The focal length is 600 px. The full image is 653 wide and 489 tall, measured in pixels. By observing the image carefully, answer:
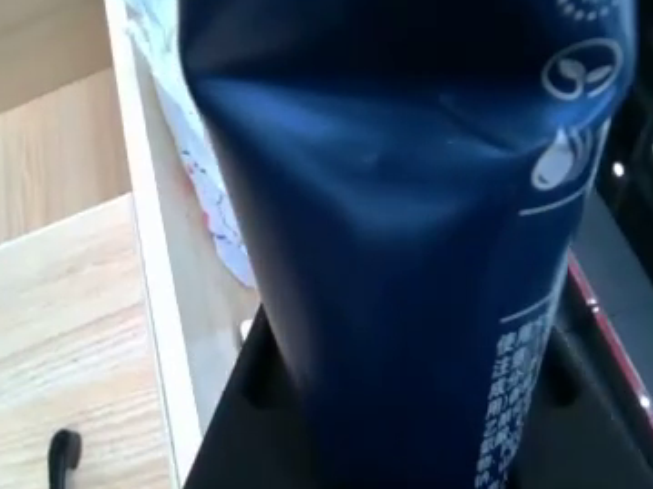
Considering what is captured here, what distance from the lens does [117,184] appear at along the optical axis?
3.916ft

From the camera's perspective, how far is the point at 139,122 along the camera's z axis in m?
0.40

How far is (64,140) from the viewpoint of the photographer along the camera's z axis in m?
1.31

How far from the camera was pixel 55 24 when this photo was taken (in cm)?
120.9

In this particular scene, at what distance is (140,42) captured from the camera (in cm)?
41.0

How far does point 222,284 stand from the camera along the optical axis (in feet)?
1.50

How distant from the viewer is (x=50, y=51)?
1252 millimetres

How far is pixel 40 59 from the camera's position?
49.72 inches
